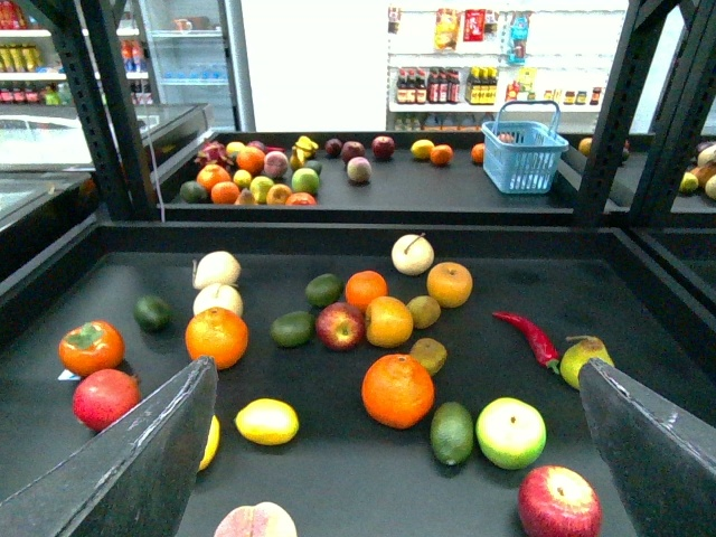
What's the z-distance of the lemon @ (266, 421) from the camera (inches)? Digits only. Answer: 22.6
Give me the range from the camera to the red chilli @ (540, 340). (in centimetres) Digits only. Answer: 73.4
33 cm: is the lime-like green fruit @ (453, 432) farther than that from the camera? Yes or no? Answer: yes
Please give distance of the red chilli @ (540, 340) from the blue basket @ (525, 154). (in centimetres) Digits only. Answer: 78.7
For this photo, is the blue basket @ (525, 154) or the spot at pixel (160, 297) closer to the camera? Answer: spot at pixel (160, 297)
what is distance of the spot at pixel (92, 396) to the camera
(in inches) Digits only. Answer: 22.4
